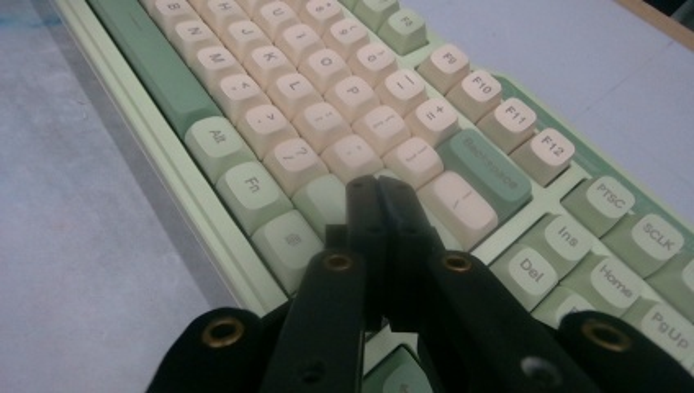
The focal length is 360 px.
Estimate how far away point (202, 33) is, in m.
0.15
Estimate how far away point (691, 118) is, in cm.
23.3
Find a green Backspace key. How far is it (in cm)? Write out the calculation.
Pixel: (485, 167)
Edge pixels: (452, 137), (519, 208)
Apparent size = √((519 - 452)² + (208 - 137)²) = 98 px
Physical size ≈ 3.6 cm
Distance from the camera = focal length × physical size / apparent size = 360 × 3.6 / 98 = 13.2 cm
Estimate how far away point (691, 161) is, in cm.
21.1
